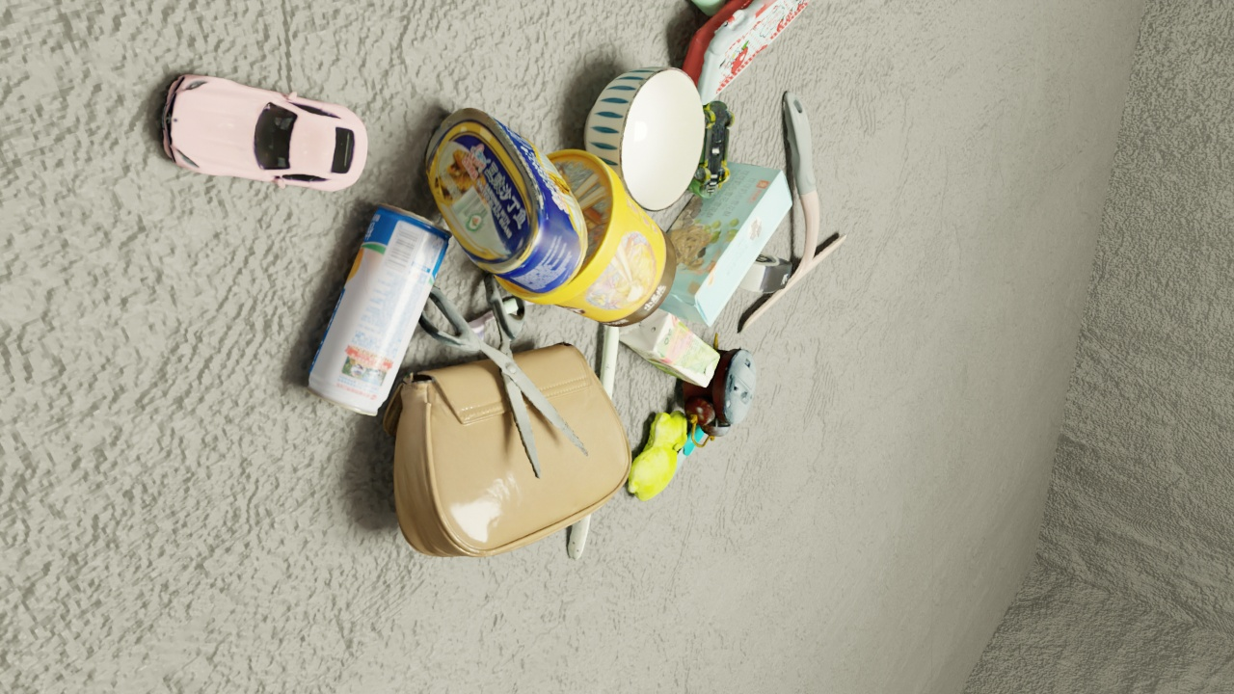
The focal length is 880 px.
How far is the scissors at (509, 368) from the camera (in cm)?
65.6
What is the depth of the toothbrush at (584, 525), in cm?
84.3
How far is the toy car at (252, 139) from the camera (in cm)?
51.4
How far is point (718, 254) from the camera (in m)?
0.846
